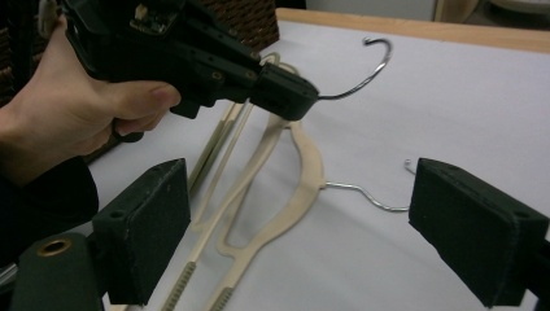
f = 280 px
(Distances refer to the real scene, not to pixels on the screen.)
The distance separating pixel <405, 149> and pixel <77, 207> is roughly twenty-eight centimetres.
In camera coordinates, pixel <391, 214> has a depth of twenty-one centimetres.
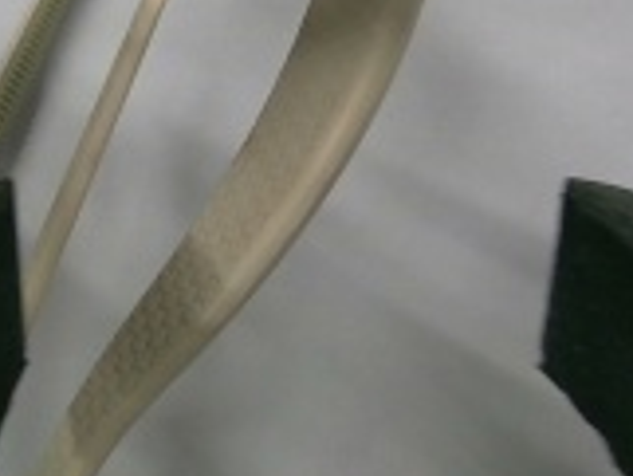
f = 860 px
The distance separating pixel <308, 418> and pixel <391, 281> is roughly three centimetres.
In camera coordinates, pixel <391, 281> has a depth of fifteen centimetres.
